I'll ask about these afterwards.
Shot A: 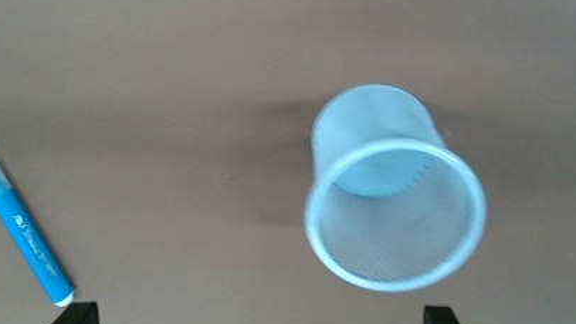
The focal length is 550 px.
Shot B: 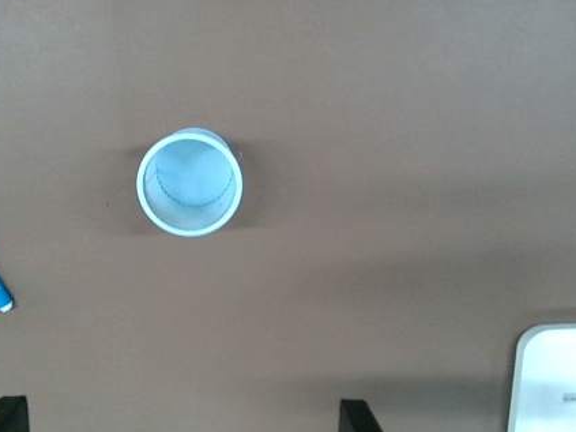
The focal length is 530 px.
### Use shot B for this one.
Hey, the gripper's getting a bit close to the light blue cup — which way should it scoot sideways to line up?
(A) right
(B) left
B

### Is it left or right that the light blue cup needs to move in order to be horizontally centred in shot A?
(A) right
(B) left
B

